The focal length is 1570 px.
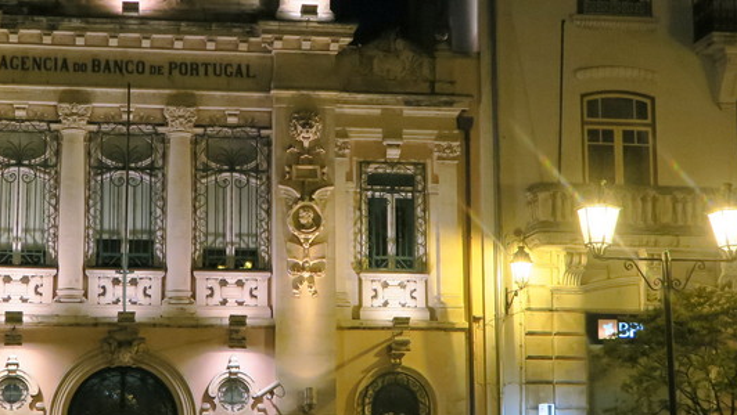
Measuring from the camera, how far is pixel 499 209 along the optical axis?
31.1m

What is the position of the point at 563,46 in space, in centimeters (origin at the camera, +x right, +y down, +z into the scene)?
(389, -324, 3182)

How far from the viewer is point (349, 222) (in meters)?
31.1

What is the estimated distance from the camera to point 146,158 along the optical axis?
100 feet

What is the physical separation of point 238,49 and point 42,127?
13.6 ft

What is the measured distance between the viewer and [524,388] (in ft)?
99.1

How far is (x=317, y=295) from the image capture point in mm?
30363

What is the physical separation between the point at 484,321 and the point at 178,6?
868 centimetres

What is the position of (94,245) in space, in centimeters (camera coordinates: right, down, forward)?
(-529, 74, 3013)

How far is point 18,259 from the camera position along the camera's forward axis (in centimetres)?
2988

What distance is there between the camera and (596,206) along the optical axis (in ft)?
68.9

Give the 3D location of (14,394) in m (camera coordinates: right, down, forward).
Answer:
(-6.71, 3.56, 29.44)

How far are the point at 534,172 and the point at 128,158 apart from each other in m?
8.00

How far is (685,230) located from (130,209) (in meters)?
10.7

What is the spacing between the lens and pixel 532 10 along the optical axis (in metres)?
32.0

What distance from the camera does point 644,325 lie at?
2876cm

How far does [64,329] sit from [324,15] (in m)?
8.00

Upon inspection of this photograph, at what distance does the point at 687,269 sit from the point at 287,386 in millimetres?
8129
